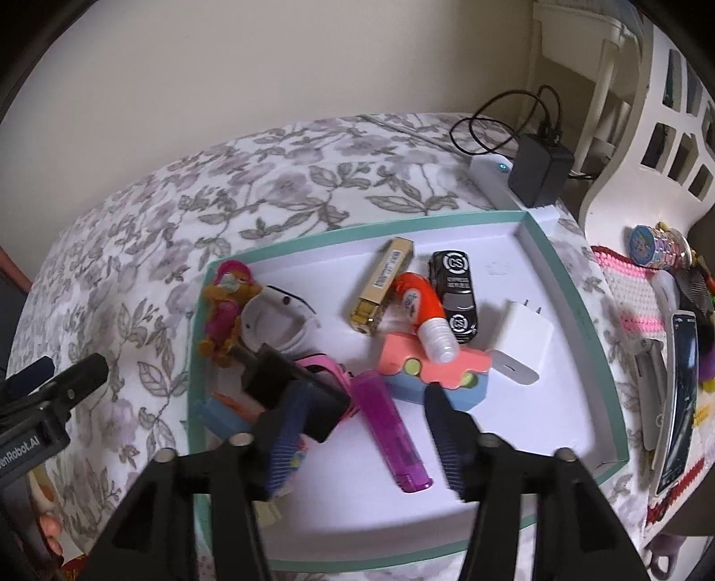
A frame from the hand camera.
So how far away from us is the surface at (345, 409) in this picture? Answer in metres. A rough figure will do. 0.14 m.
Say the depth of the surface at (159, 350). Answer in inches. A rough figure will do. 8 in.
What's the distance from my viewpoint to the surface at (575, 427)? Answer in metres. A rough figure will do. 0.14 m.
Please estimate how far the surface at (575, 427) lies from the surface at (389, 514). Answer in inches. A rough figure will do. 6 in.
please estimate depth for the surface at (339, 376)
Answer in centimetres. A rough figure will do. 17 cm.
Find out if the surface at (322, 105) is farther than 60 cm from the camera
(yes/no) No.
